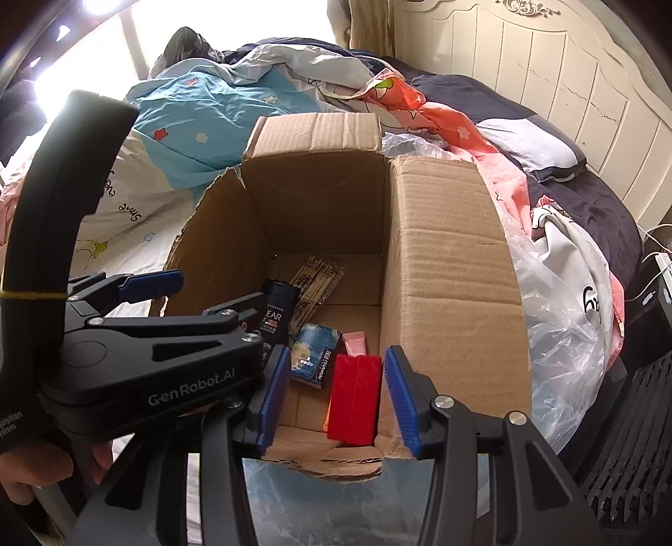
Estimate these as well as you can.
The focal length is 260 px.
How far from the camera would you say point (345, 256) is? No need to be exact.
Approximately 35 cm

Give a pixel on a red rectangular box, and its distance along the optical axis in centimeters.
(355, 398), 18 cm

